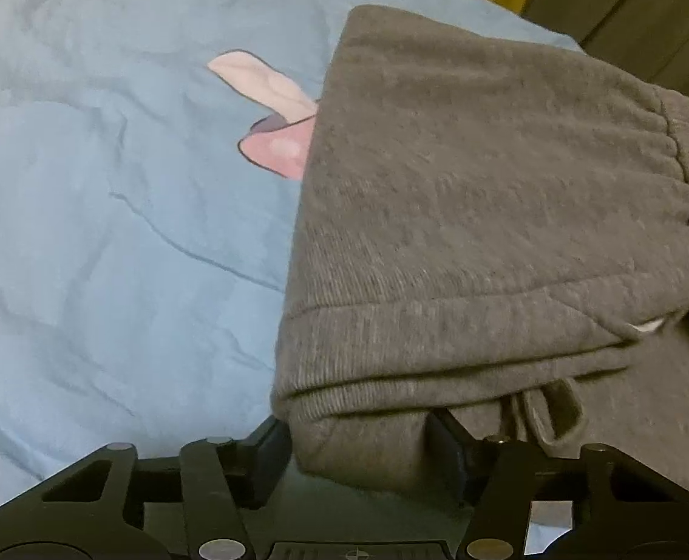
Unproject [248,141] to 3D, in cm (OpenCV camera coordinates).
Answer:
(-5.0, -7.3, 22.9)

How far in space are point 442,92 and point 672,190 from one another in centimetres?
13.6

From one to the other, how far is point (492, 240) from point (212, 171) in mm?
135

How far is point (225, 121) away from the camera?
23.4cm

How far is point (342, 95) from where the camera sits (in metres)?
0.20

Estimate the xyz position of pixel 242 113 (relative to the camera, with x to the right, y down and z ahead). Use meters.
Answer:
(-0.057, -0.094, 0.241)

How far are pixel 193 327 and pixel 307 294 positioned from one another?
59 millimetres

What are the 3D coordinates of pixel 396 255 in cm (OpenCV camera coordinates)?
(1.7, -0.8, 15.0)

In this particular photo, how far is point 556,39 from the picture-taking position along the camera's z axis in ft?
1.63

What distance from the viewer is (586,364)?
15.3 centimetres

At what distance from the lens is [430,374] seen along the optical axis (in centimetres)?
13.0

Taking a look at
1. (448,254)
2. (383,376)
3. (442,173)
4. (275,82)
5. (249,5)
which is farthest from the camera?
(249,5)

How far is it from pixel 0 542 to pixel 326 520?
113 mm

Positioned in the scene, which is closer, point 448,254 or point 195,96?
point 448,254

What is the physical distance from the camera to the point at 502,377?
0.455 ft

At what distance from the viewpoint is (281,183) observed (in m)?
0.22

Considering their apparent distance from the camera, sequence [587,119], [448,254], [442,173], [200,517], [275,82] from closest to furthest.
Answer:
[200,517]
[448,254]
[442,173]
[587,119]
[275,82]

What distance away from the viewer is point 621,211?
0.18 meters

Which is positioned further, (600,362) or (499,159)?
(499,159)

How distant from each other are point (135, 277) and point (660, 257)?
9.10 inches

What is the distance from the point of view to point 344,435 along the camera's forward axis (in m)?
0.12

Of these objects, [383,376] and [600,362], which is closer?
[383,376]

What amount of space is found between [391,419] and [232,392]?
0.216 ft
